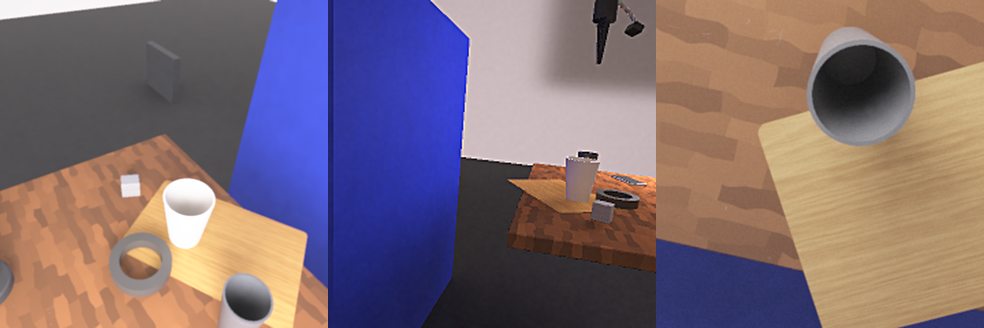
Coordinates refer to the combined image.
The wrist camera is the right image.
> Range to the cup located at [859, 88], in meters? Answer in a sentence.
In this image, the depth of the cup located at [859, 88] is roughly 0.499 m.
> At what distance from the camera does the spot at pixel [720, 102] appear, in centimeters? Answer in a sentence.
The estimated depth of the spot at pixel [720, 102] from the camera is 51.8 cm.
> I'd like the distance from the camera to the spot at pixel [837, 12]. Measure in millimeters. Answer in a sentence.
Along the camera's viewing axis, the spot at pixel [837, 12] is 497 mm out.
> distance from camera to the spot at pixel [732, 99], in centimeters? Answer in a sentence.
From where the picture was taken, the spot at pixel [732, 99] is about 51.8 cm away.
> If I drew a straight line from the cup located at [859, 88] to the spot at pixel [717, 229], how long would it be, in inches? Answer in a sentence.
The vector from the cup located at [859, 88] to the spot at pixel [717, 229] has a length of 6.7 in.
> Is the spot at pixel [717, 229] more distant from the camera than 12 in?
yep
